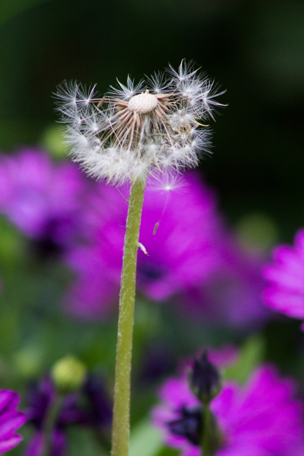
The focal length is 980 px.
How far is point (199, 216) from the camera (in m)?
0.397
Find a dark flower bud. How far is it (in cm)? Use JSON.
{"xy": [204, 379], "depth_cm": 26.8}
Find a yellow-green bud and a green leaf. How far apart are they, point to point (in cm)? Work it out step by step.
Yellow-green bud: pixel (68, 374), depth: about 29.5 cm
Green leaf: pixel (246, 360), depth: about 34.8 cm
Gap in the image plane: about 5.9 cm
Depth gap = 34.8 - 29.5 = 5.3 cm
Straight-line distance = sqrt(gap in the image plane^2 + depth gap^2) = sqrt(5.9^2 + 5.3^2) = 7.9 cm
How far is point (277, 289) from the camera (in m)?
0.283
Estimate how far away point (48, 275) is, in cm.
44.3
